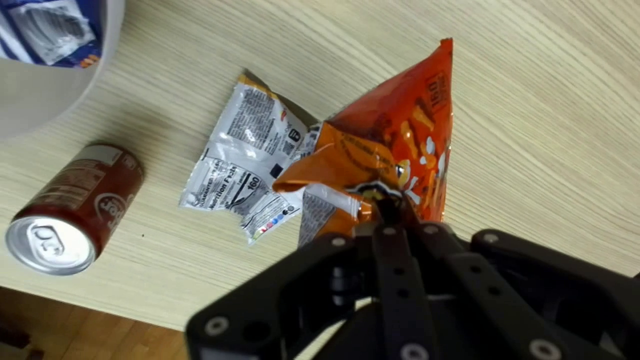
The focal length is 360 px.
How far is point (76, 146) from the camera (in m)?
0.318
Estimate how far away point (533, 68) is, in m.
0.316
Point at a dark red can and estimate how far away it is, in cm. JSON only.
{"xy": [80, 200], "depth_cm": 25.1}
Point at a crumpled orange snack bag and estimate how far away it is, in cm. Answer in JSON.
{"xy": [422, 130], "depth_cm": 16.2}
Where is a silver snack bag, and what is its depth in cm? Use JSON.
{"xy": [250, 140], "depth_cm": 30.6}
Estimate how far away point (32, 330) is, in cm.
148.7
